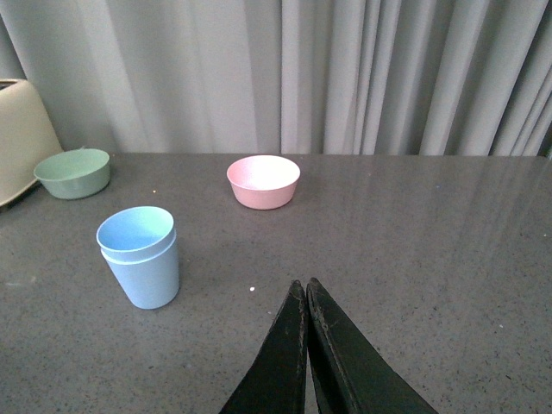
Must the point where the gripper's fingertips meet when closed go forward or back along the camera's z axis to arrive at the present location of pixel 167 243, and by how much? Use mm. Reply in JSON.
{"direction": "forward", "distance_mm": 251}

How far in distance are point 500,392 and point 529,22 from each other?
0.585 meters

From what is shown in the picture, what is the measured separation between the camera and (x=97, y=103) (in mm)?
703

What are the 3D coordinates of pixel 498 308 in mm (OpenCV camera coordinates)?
(254, 111, 389)

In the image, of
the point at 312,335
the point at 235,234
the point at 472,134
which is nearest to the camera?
the point at 312,335

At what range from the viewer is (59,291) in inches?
16.13

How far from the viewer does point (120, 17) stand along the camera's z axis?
23.29 inches

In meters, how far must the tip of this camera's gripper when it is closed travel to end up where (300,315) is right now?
0.019

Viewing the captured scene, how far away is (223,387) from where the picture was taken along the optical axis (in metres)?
0.313

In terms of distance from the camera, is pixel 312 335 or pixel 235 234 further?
pixel 235 234

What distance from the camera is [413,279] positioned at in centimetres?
42.8

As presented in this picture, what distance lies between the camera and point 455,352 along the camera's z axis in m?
0.342

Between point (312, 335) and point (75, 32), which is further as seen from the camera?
point (75, 32)

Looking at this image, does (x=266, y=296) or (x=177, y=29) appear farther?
(x=177, y=29)

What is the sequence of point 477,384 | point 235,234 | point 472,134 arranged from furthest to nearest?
point 472,134 > point 235,234 > point 477,384

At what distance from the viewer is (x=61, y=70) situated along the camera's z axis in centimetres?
66.3

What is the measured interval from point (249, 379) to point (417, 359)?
12.94 inches

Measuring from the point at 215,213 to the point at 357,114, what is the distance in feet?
1.158

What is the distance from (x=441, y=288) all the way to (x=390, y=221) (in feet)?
0.468

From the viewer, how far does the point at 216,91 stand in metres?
0.676

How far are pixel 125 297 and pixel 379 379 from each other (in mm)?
401

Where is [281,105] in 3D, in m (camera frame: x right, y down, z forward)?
(0.011, -0.212, 0.689)

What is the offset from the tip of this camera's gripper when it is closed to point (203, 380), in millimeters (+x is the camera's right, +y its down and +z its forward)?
(-76, 136, 218)

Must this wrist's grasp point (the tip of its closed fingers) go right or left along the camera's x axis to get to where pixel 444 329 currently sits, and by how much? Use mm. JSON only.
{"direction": "right", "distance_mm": 172}

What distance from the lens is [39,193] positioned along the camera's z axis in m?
0.602

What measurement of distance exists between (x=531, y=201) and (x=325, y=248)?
387mm

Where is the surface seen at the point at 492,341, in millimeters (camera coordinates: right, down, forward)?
(224, 135, 352)
